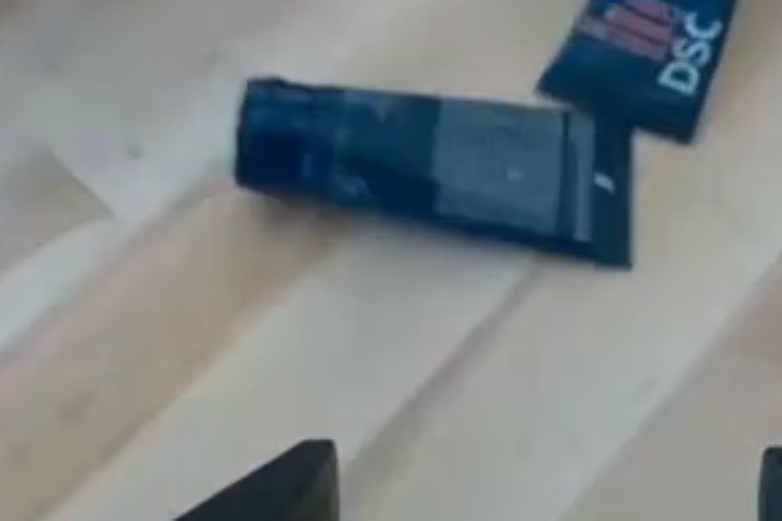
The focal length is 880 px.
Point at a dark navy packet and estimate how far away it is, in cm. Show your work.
Pixel: (509, 172)
Edge pixels: (243, 114), (630, 197)
Size in the image = √((630 − 243)² + (197 − 114)²) = 396 px
True size ≈ 10.0 cm
Depth = focal length × true size / size in the image = 880 × 10.0 / 396 = 22.2 cm
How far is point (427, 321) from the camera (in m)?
0.22
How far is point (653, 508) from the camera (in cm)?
20.0
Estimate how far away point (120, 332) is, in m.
0.21
